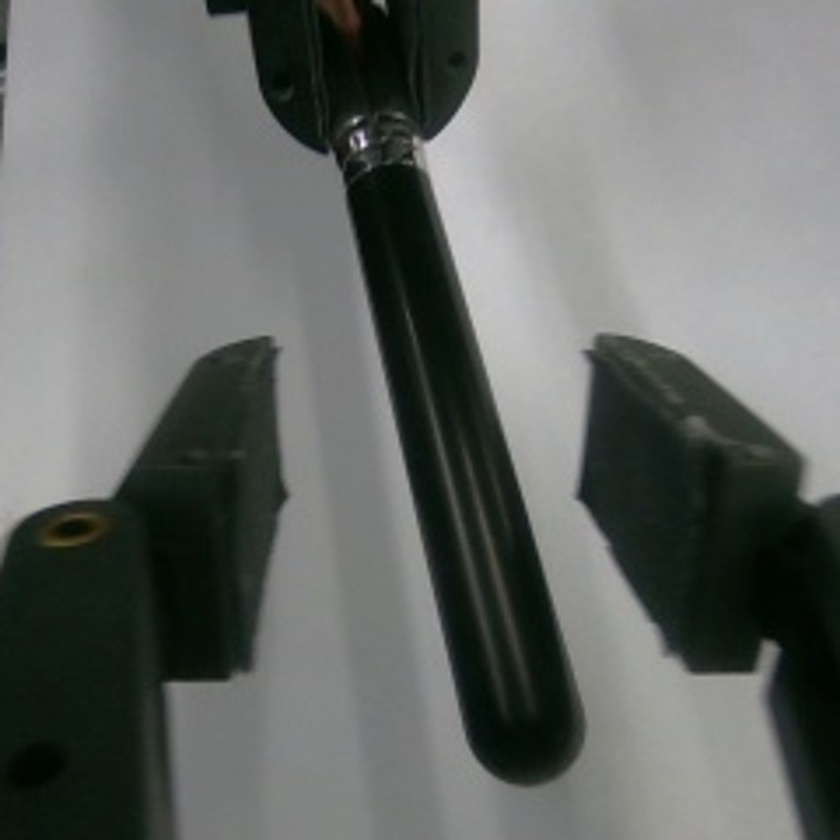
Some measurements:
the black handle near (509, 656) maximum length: 74 mm
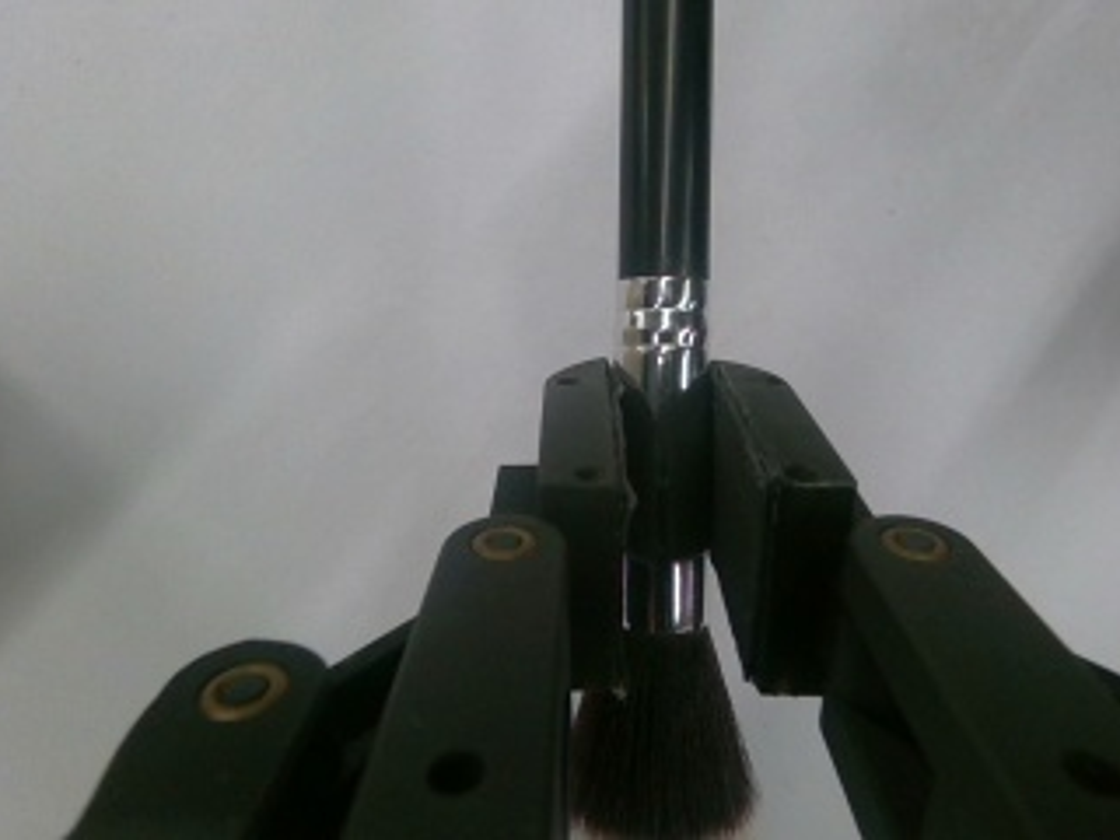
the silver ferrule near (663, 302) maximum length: 14 mm
